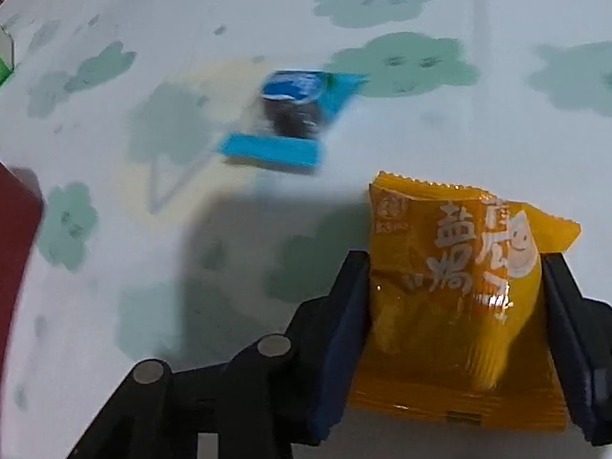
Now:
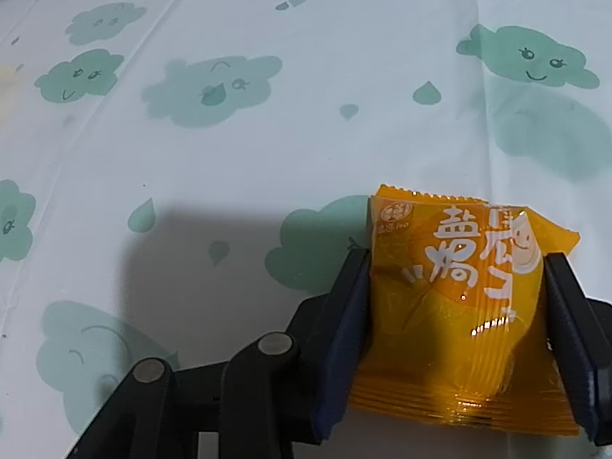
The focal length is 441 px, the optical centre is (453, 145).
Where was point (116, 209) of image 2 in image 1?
[590, 212]
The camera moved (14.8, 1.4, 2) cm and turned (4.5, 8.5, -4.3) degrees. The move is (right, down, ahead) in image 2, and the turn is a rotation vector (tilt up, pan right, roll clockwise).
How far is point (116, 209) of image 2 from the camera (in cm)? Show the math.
Same point in image 1: (590, 212)
Lens distortion: too large to triangulate
Depth ~ 12.7 cm
